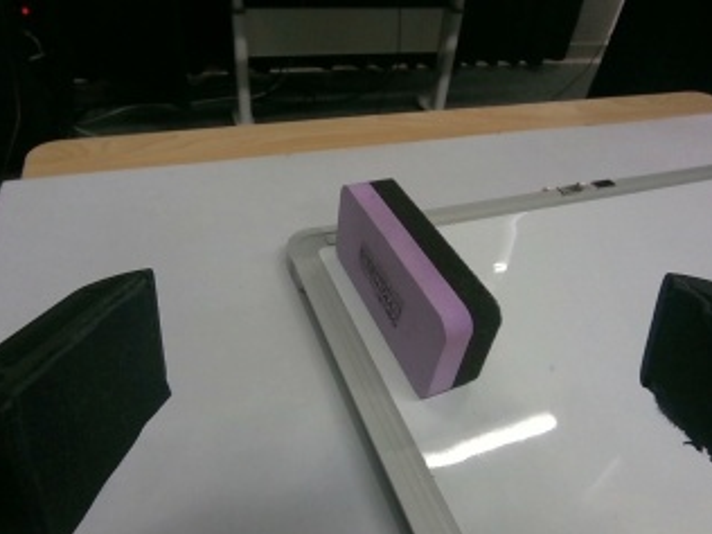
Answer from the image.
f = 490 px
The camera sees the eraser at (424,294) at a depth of 19.8 cm.
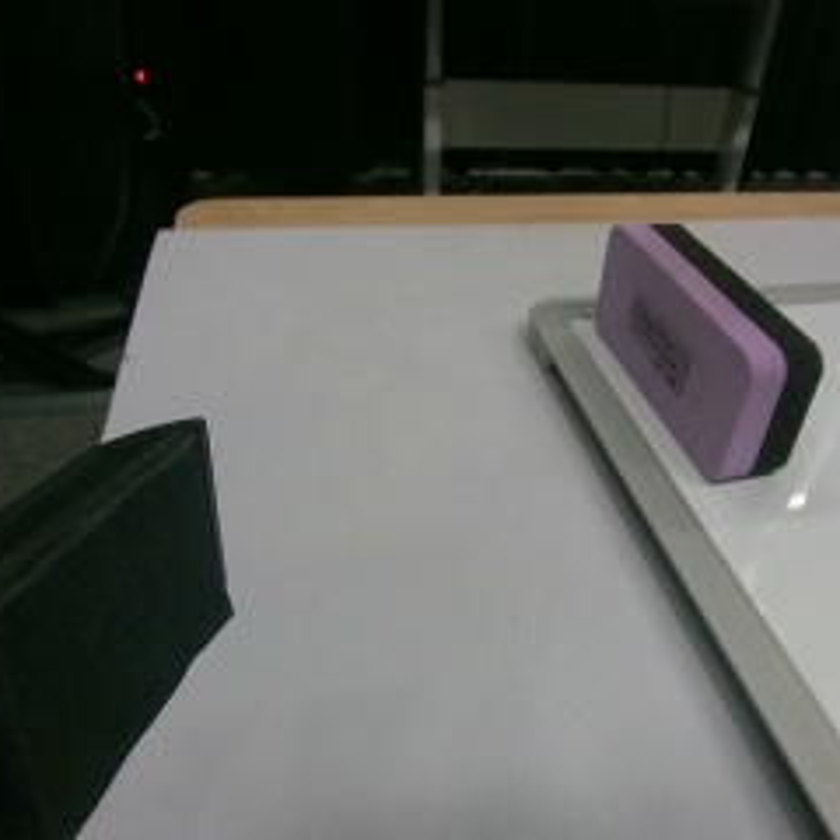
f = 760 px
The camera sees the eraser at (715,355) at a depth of 24.6 cm.
